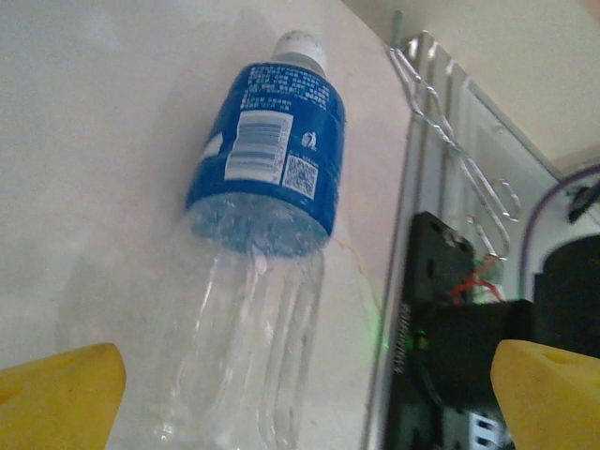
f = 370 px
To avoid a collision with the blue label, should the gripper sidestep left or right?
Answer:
right
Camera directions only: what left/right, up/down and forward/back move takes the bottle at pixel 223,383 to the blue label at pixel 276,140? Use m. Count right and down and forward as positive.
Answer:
(0.025, -0.104, -0.018)
